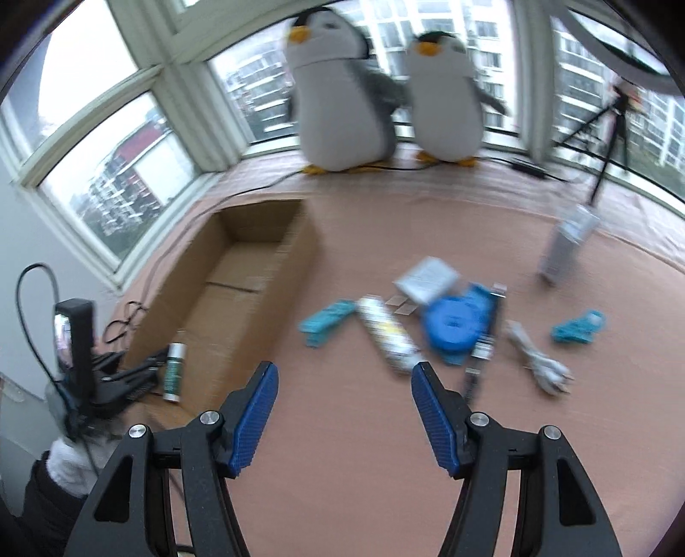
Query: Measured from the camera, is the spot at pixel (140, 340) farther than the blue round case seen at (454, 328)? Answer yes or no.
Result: yes
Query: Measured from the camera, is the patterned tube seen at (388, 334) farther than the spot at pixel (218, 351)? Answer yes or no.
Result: no
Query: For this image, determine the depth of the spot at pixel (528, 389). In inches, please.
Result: about 6.6 in
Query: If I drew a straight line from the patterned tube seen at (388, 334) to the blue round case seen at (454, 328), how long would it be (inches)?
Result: about 2.2 in
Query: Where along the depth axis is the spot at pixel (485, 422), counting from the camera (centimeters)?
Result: about 6.8 cm
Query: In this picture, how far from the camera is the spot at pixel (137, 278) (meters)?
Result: about 0.439 m
